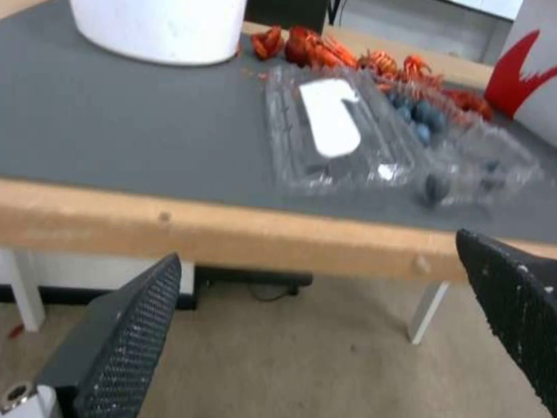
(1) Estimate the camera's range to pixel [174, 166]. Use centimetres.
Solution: 23.4
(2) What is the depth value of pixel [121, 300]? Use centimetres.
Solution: 9.1
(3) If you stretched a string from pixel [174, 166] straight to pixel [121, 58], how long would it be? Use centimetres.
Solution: 17.9
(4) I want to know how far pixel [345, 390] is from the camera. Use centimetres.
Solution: 104.5
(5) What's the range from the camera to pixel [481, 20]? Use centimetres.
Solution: 282.0
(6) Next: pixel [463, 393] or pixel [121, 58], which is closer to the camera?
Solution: pixel [121, 58]
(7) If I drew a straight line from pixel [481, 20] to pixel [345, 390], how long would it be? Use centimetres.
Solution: 287.9
